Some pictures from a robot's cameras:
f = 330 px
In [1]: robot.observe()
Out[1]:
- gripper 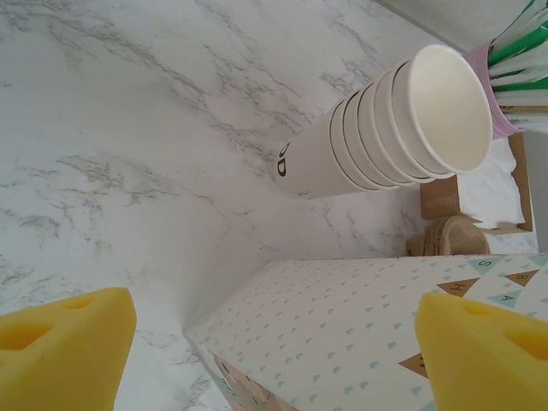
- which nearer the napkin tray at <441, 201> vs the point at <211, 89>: the point at <211, 89>
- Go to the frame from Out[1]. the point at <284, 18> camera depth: 41.1 centimetres
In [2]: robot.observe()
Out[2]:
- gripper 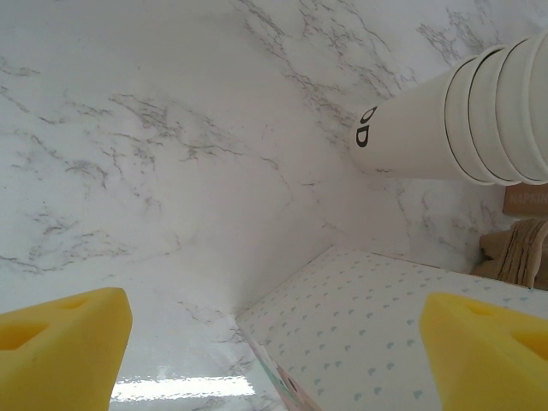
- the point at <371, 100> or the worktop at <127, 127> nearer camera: the worktop at <127, 127>
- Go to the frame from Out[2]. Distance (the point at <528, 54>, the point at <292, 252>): 20.2 centimetres
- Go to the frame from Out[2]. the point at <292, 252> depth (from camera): 28.7 centimetres
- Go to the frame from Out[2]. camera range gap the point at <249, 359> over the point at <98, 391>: 19.0 centimetres
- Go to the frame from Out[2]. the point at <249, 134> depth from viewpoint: 26.8 centimetres
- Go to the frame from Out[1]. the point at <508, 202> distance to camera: 54.2 centimetres
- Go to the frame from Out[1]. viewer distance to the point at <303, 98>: 40.7 centimetres
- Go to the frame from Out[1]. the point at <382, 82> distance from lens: 22.8 centimetres
